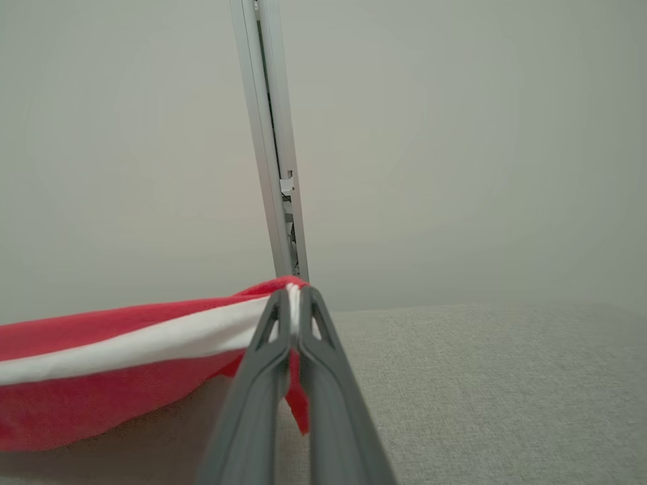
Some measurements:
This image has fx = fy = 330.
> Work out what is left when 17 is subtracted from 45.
Subtracting 17 from 45 leaves 28.
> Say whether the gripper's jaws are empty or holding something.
The jaws are holding something between their tips.
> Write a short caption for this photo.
Gripper holding a striped cloth
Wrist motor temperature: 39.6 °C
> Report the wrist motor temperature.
39.6 °C
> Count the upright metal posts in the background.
One post
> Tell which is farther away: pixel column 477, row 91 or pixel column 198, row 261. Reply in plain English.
It's pixel column 198, row 261.
